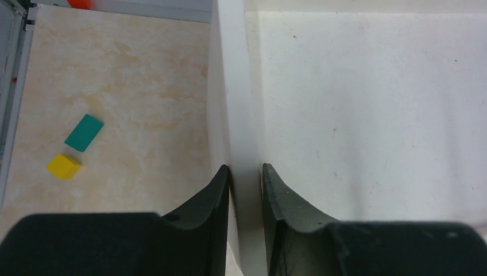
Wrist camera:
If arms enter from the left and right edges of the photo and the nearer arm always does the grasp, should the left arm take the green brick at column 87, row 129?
yes
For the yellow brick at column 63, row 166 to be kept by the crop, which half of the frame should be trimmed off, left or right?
right
